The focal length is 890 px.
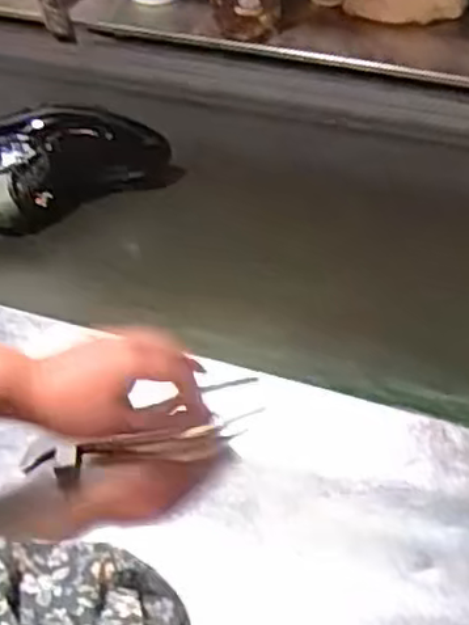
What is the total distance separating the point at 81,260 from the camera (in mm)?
910

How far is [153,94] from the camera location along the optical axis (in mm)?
1092

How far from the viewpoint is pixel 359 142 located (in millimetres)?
982

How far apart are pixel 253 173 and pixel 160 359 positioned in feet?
1.24

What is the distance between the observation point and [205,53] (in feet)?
3.65

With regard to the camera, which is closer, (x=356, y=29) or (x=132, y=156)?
(x=132, y=156)

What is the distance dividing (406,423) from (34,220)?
44.1 cm

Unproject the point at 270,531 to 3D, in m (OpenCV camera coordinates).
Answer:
(0.026, 0.159, 0.640)

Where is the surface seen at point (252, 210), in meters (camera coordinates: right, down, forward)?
(0.018, -0.103, 0.918)

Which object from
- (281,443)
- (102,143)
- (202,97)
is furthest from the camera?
(202,97)

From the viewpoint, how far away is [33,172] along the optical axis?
902 mm

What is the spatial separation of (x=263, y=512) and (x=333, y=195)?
1.249ft

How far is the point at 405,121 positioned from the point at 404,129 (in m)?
0.02

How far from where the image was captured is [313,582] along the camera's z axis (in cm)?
61.3

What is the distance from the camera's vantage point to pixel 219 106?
1067mm

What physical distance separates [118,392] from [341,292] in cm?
29.9

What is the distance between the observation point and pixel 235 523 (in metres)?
0.65

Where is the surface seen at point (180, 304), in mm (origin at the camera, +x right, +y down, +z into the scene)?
(-53, -7, 881)

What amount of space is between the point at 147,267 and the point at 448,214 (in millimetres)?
304

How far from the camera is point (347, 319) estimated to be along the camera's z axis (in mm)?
835

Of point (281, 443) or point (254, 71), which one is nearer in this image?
point (281, 443)

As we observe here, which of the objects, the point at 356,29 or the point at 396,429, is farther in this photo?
the point at 356,29

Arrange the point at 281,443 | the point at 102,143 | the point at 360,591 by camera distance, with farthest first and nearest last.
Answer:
the point at 102,143 → the point at 281,443 → the point at 360,591
